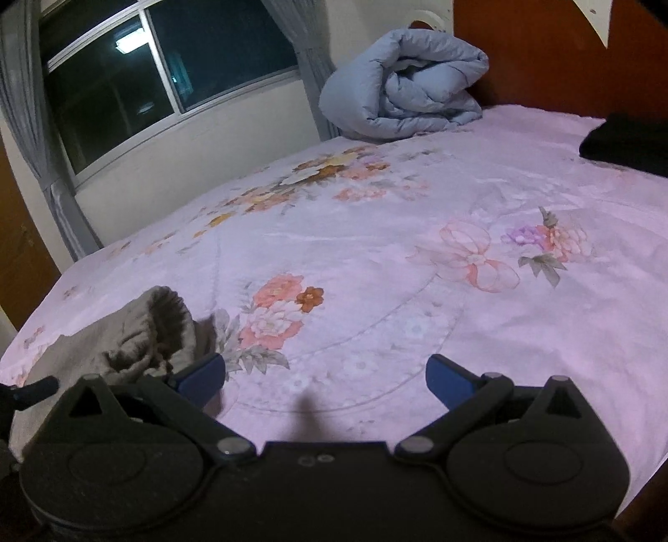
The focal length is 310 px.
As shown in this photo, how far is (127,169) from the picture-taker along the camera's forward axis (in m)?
1.439

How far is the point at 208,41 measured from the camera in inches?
51.15

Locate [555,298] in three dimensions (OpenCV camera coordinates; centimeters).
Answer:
(17.6, 1.0, 19.2)

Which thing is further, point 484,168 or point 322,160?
point 322,160

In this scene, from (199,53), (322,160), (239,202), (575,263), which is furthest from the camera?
(199,53)

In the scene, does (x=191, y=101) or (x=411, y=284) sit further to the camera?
(x=191, y=101)

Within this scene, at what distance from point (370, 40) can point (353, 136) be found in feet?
3.358

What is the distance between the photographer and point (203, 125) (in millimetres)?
1487

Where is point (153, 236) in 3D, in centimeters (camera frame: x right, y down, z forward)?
(-55.9, -15.8, 87.9)

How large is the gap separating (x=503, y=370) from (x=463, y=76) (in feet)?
3.016

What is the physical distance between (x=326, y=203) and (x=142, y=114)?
164.0cm

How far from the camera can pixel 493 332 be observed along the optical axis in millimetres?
192

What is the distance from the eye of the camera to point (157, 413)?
2.71 inches

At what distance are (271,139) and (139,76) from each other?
957 mm

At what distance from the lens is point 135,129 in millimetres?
1408

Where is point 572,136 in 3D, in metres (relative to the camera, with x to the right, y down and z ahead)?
(0.567, -0.345, 0.487)

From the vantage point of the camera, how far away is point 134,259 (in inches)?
27.64

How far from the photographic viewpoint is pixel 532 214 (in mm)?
295

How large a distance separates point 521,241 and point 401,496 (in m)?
0.295

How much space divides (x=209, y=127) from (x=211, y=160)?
0.197 meters

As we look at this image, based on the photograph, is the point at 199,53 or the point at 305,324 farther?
the point at 199,53

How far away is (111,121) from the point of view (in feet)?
4.361

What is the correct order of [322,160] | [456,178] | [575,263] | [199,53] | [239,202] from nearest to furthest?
[575,263] < [456,178] < [239,202] < [322,160] < [199,53]
